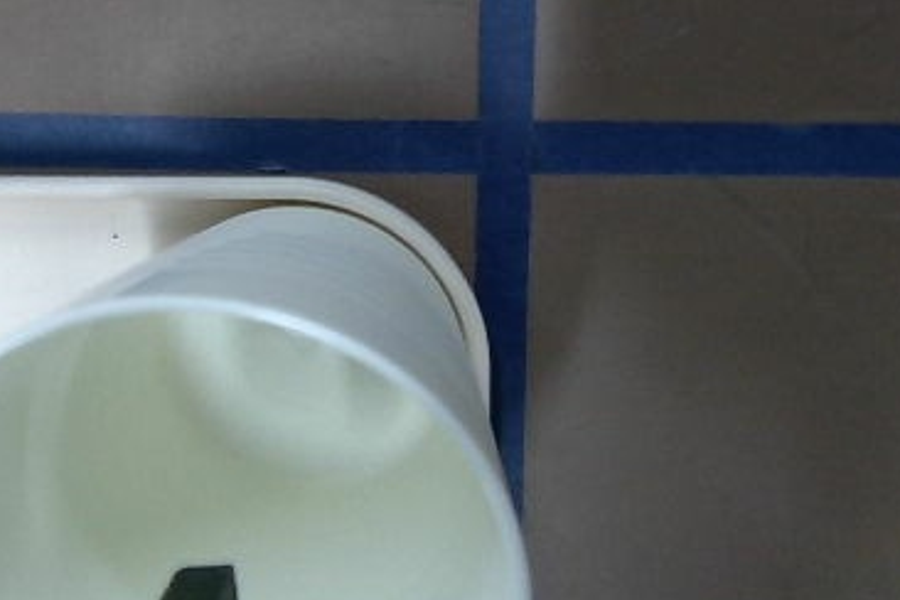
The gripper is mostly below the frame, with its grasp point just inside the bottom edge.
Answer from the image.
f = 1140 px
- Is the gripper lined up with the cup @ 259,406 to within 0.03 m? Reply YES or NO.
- NO.
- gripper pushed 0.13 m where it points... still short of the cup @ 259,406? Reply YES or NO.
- NO.
